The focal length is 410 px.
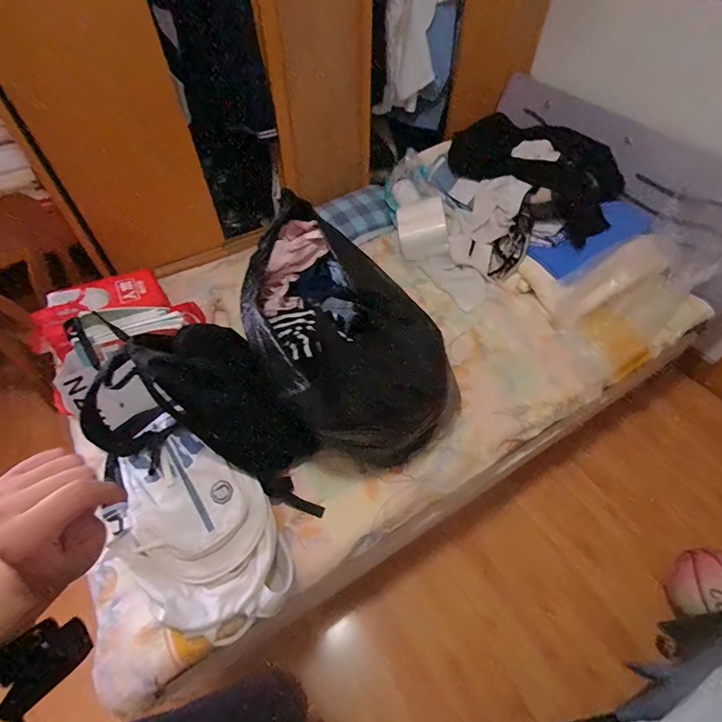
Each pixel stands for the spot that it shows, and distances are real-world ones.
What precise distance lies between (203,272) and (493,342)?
3.445 feet

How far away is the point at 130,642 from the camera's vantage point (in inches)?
32.19

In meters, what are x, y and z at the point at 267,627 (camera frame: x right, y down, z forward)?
(-0.237, 0.673, 1.043)

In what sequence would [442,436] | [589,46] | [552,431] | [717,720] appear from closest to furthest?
[717,720] < [442,436] < [552,431] < [589,46]

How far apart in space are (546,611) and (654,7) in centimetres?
218.3

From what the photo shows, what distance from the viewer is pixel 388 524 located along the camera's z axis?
0.996 metres

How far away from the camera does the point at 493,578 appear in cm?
160.6

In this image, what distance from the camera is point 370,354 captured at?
39.55 inches

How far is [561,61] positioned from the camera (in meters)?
1.661

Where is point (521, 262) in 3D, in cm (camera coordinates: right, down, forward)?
(52.7, -32.5, 135.3)

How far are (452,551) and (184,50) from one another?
2086 millimetres

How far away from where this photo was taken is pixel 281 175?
1592 mm

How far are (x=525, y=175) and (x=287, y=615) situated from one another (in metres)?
1.538

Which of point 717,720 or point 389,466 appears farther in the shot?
point 389,466

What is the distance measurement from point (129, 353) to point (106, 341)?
0.252 metres

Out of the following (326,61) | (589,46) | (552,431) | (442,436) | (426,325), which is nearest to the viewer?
(426,325)

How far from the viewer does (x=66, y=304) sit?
1183 mm

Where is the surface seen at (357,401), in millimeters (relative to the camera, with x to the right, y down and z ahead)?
(-10, 100, 1020)

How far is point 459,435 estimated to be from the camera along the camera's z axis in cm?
113.1

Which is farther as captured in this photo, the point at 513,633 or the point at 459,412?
the point at 513,633

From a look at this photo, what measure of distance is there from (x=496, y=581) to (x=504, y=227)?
1.318 metres

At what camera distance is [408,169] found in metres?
1.591
